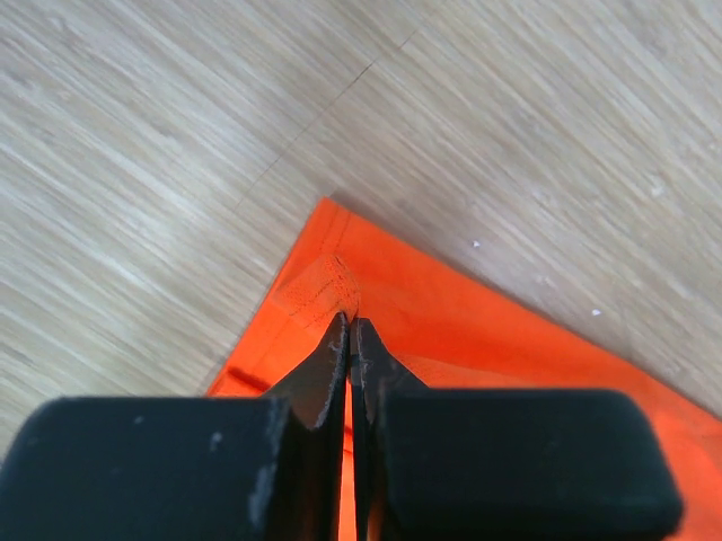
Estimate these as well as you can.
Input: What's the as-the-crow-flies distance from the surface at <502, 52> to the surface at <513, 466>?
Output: approximately 22.3 centimeters
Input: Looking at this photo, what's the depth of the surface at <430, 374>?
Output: approximately 25.4 centimeters
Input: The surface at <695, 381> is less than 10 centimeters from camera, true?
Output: no
